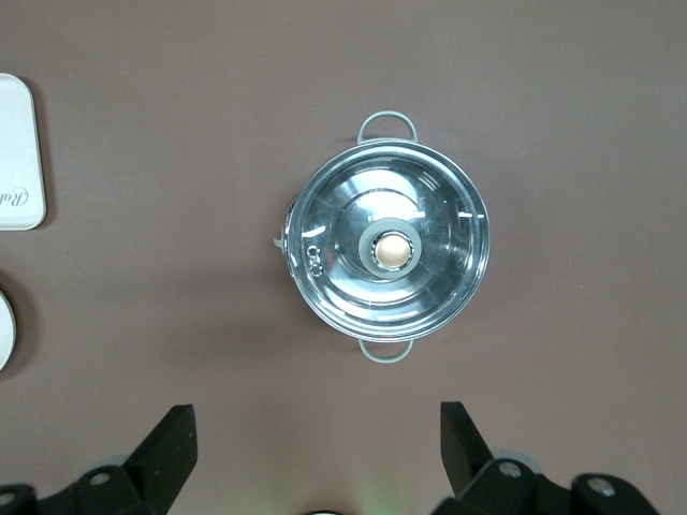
Based on this photo, what's the distance between the surface at (634, 302) and the surface at (566, 177)? A rough figure will do. Say it as you would aloud.
Twenty-three centimetres.
Compute the depth of the surface at (448, 346) in camera coordinates. A rough figure will do. Say it as you would aloud.
Sixty-five centimetres.
Checking: how far is the surface at (116, 248) from my camera right now? A rough figure will do. Say it as you would aloud.
Sixty-three centimetres.
Checking: how far is the surface at (634, 302) from my camera right now? A rough figure will do. Say it as you would aloud.
Sixty-four centimetres.
How far are the surface at (116, 248) and the surface at (278, 452) from each other? A rough figure will do. Say it as you would aloud.
Forty-one centimetres.
If I'm looking through this camera, how far away is the surface at (656, 251)? A rough figure will do. Say it as you would aloud.
Sixty-three centimetres.
Report the point-to-point distance between the surface at (127, 422) and the surface at (656, 251). A rough figure will do. Say it as you would aloud.
Eighty-eight centimetres.
